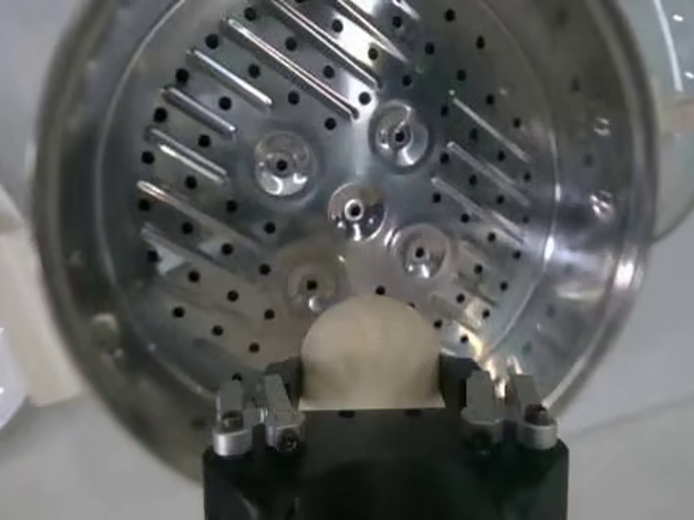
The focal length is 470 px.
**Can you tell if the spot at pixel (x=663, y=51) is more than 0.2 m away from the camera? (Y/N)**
Y

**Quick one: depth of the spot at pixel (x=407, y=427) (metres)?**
~0.163 m

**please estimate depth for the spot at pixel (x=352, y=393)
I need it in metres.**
~0.222 m

